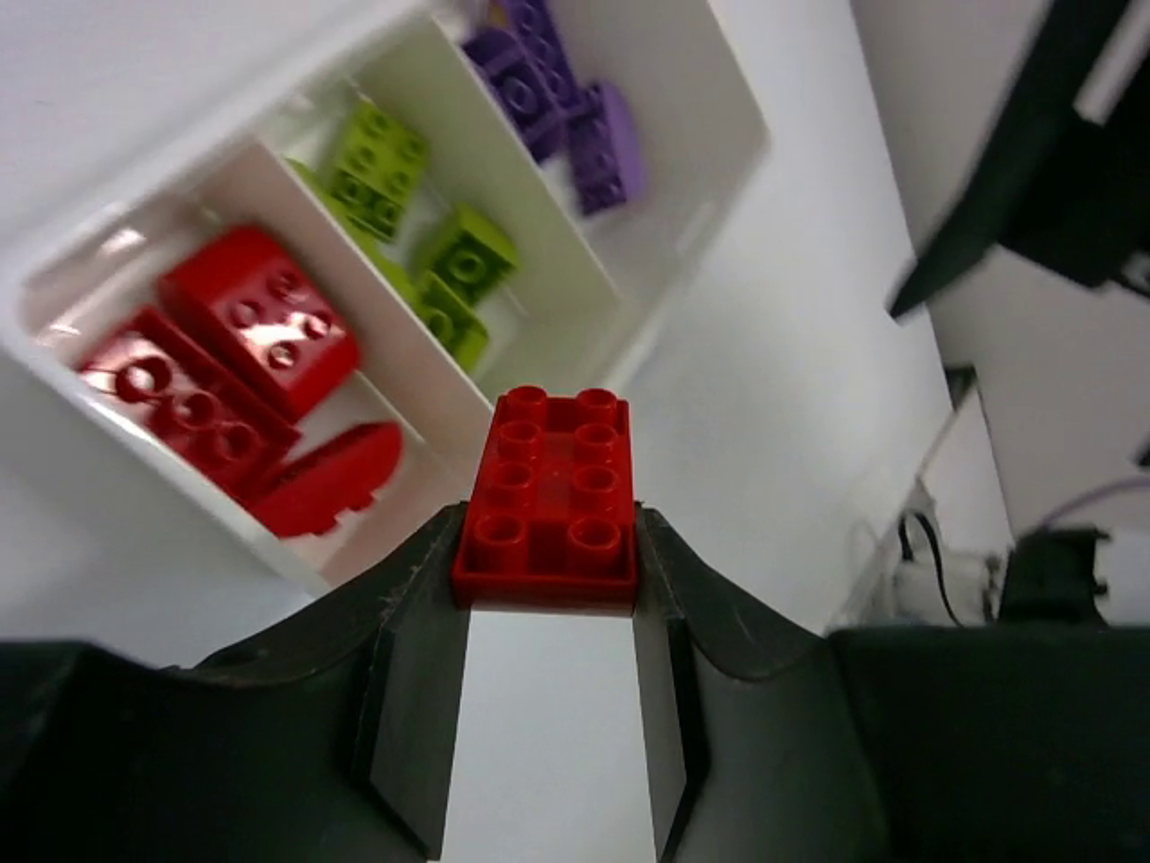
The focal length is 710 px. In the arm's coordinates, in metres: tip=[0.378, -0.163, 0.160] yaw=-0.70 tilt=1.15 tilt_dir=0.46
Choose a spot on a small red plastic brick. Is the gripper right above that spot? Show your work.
Small red plastic brick: pixel (548, 529)
Where the gripper would land: (322, 521)
Error right in the image ≈ -0.015 m (measured in the arm's xy plane; from this camera angle, the point appears right of the landing spot)
Error up in the image ≈ -0.002 m
Image right, in the arm's axes = (cos(yaw), sin(yaw)) = (cos(-0.70), sin(-0.70)) = (0.765, -0.644)
Image up, in the arm's axes = (-sin(yaw), cos(yaw)) = (0.644, 0.765)
Move = error right × image right + error up × image up = -0.015 × (0.765, -0.644) + (-0.002) × (0.644, 0.765) = (-0.013, 0.008) m
Target = tip + move = (0.378, -0.163) + (-0.013, 0.008) = (0.365, -0.155) m
Distance to move = √((-0.013)² + 0.008²) = 0.015 m
Lined up (within 0.02 m)? 0.015 < 0.02, so yes
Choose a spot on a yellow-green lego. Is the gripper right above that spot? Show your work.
Yellow-green lego: pixel (469, 252)
Where the gripper would land: (322, 521)
Error right in the image ≈ 0.058 m
Error up in the image ≈ 0.110 m
Image right, in the arm's axes = (cos(yaw), sin(yaw)) = (cos(-0.70), sin(-0.70)) = (0.765, -0.644)
Image up, in the arm's axes = (-sin(yaw), cos(yaw)) = (0.644, 0.765)
Move = error right × image right + error up × image up = 0.058 × (0.765, -0.644) + 0.110 × (0.644, 0.765) = (0.115, 0.047) m
Target = tip + move = (0.378, -0.163) + (0.115, 0.047) = (0.493, -0.116) m
Distance to move = √(0.115² + 0.047²) = 0.124 m
Lined up (within 0.02 m)? 0.124 ≥ 0.02, so no
